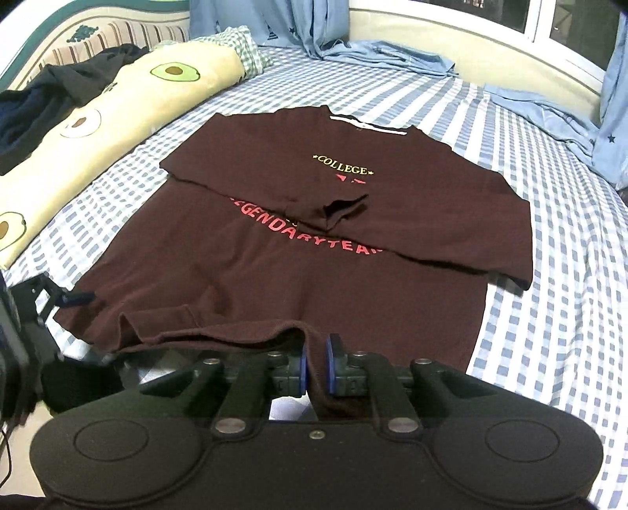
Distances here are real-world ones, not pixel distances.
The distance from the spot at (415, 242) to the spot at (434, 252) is 1 inch.
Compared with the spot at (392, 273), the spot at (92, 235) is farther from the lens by 3 inches.
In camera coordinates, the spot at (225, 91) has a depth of 30 inches.
